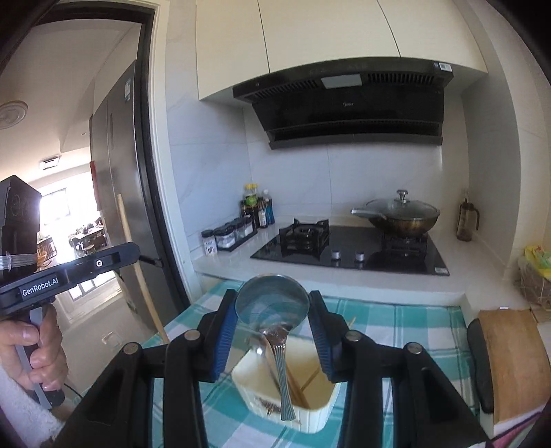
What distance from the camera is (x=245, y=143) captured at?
1158mm

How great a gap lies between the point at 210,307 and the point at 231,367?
0.265 m

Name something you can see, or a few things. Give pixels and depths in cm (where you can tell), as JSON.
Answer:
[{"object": "open utensil holder", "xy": [248, 383]}, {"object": "chopstick", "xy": [138, 265]}, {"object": "checked tabletop", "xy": [396, 321], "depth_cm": 46.6}]

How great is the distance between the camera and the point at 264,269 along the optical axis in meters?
0.740

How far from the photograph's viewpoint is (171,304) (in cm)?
102.4

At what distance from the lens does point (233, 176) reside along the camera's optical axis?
43.13 inches

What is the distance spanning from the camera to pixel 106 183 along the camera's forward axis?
103.4 cm

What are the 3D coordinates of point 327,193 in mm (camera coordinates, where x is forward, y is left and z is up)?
(1087, -296, 239)

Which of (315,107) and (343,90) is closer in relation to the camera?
(343,90)

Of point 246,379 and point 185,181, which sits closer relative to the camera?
point 246,379

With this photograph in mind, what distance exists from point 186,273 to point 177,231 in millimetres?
186

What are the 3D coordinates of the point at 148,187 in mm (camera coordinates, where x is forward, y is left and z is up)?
(744, 502, 208)

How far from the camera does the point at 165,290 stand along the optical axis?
997mm

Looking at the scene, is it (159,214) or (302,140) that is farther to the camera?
(302,140)

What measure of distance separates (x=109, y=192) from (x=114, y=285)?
2.915m

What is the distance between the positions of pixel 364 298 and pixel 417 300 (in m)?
0.167

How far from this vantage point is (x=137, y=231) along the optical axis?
3.116 ft

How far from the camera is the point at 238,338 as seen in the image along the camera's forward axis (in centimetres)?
51.0
